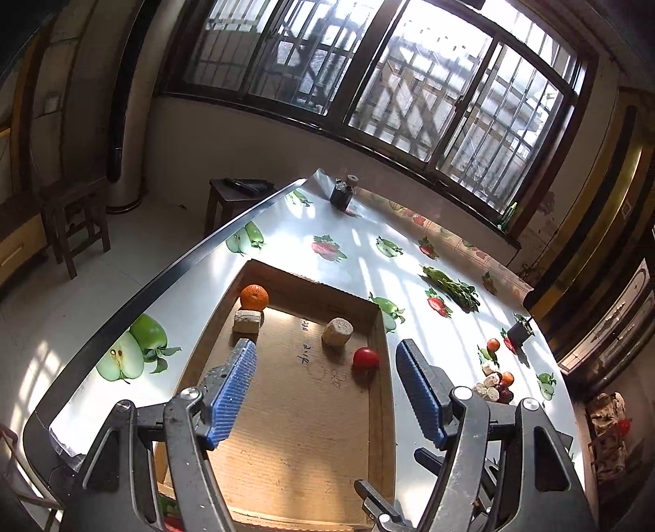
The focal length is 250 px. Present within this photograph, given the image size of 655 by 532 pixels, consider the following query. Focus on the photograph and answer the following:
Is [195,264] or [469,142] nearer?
[195,264]

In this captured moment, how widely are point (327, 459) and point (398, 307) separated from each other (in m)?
0.296

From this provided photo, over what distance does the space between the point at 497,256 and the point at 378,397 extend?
147.0cm

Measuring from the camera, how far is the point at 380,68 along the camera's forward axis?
3.364 ft

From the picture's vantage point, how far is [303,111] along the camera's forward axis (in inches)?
48.37

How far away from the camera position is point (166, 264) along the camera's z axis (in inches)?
47.00

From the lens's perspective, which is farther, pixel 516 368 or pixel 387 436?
pixel 516 368

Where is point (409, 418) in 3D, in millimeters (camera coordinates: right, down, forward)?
(105, 180, 268)

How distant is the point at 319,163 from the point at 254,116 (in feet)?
1.545

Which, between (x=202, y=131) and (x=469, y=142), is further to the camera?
(x=202, y=131)

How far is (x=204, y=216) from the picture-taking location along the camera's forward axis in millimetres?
1581

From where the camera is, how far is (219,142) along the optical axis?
4.155 feet

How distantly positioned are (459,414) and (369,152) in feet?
4.343

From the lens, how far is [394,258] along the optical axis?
22.71 inches

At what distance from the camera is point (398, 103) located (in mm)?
1126

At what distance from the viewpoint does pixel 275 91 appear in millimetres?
1228

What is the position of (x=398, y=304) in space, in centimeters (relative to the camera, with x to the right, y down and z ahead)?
(13.1, 5.2, 44.3)

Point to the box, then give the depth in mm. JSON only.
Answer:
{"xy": [381, 393], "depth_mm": 261}
